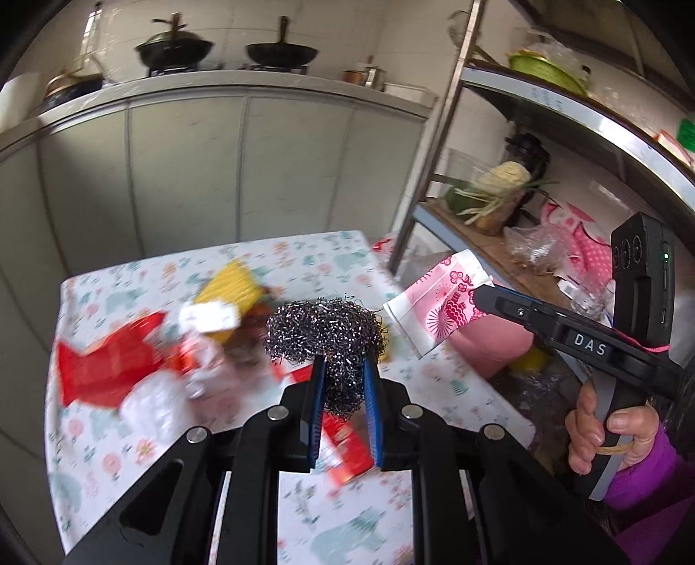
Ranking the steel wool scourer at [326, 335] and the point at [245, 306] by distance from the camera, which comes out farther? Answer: The farther one is the point at [245, 306].
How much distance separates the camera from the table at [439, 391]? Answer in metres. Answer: It's 0.28 metres away.
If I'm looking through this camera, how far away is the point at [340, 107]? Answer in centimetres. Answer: Close to 80 centimetres.
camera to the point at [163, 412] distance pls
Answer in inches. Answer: About 6 inches from the camera.
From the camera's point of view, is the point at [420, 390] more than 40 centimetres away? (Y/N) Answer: N.
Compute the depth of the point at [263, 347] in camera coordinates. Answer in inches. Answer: 11 inches.
